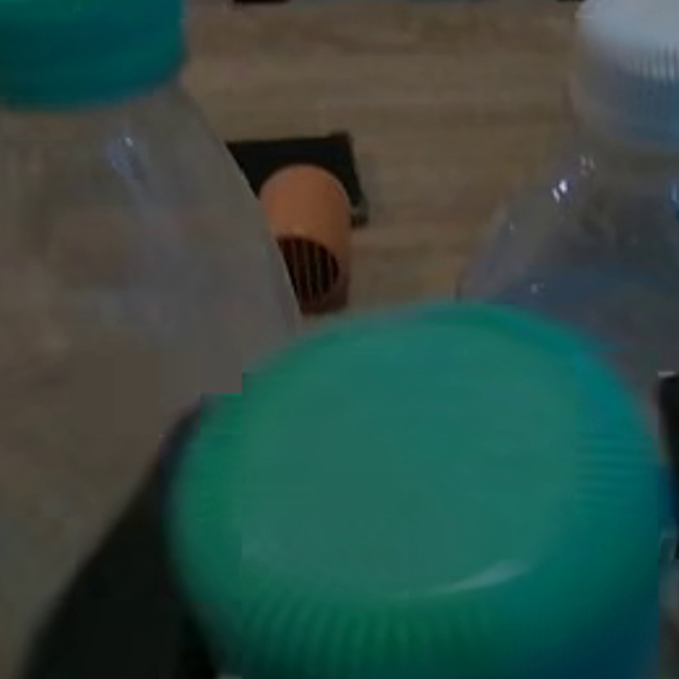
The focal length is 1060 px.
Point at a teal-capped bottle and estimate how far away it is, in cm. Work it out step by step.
Position in the image: (422, 516)
Endpoints: (235, 671), (659, 602)
Size in the image = √((659 - 235)² + (671 - 602)²) = 430 px
Physical size ≈ 2.8 cm
Depth = focal length · physical size / size in the image = 1060 · 2.8 / 430 = 6.9 cm
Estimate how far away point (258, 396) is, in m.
0.080
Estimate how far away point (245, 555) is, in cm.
6.9
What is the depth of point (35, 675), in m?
0.065
